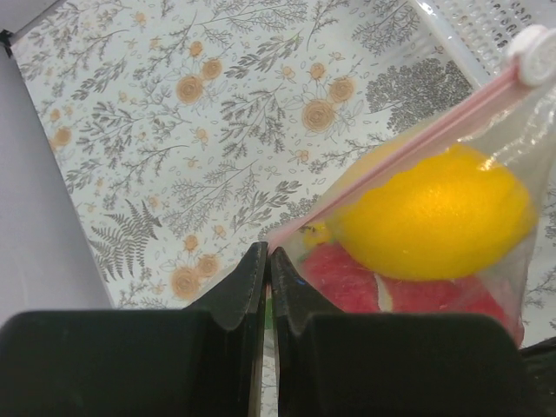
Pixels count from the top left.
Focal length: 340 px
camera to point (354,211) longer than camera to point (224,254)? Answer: no
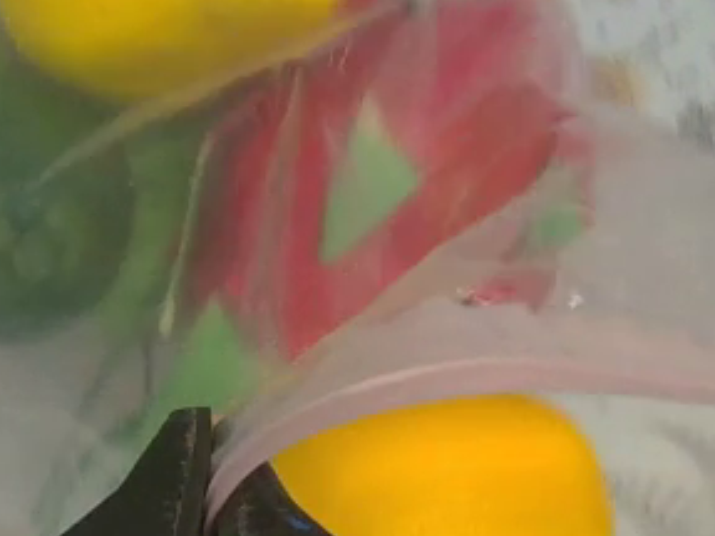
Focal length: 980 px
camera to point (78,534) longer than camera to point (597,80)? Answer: no
